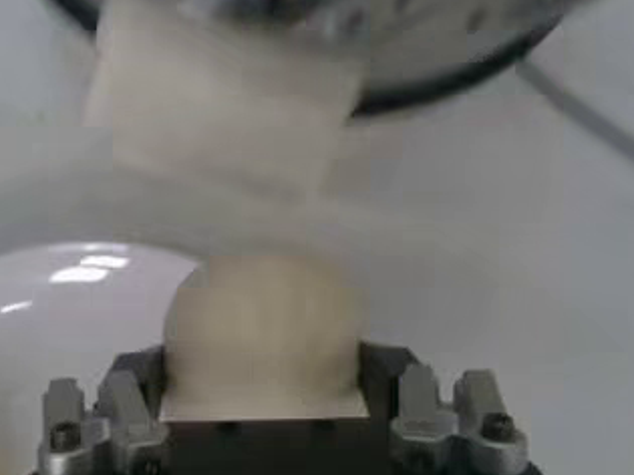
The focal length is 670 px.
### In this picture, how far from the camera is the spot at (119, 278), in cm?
36.5 cm

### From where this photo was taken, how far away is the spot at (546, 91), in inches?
18.2 in

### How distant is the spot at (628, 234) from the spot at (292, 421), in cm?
37.0 cm

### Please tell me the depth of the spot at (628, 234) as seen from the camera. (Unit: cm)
46.3 cm

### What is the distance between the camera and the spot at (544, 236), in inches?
17.7 in

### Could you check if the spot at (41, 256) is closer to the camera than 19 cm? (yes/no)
No

